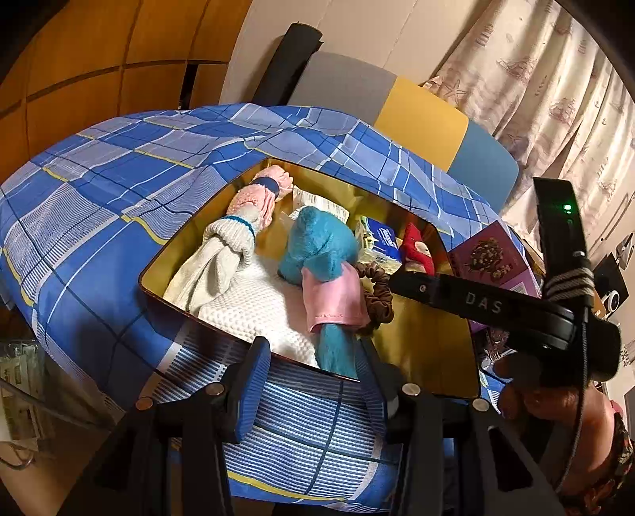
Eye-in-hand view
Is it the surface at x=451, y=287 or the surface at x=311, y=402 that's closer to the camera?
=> The surface at x=451, y=287
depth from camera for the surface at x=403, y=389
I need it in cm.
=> Approx. 7.6 cm
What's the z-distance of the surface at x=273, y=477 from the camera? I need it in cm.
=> Approx. 12.8 cm
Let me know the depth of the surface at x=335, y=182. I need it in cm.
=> Approx. 33.7 cm
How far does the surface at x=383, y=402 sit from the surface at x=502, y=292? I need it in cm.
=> Approx. 8.0 cm
